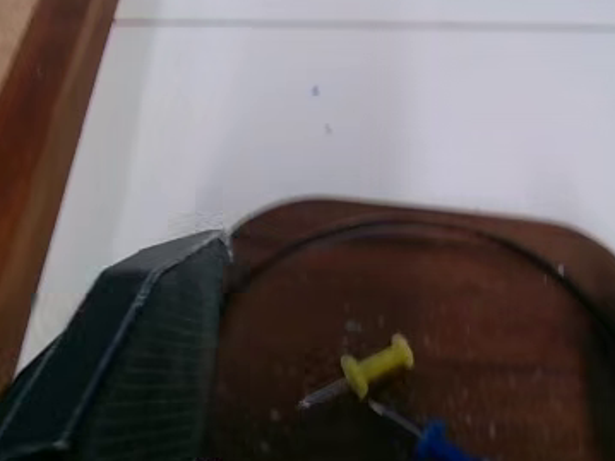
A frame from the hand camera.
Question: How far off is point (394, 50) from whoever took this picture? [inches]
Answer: Approx. 9.0in.

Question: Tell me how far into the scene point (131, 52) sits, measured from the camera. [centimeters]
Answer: Approx. 23.0cm.

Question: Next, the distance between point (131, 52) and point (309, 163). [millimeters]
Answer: Approx. 78mm.

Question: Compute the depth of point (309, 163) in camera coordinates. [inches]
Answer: Approx. 7.9in.

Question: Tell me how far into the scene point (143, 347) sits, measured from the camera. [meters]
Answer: Approx. 0.070m.

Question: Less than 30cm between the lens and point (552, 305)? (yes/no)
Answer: Yes.

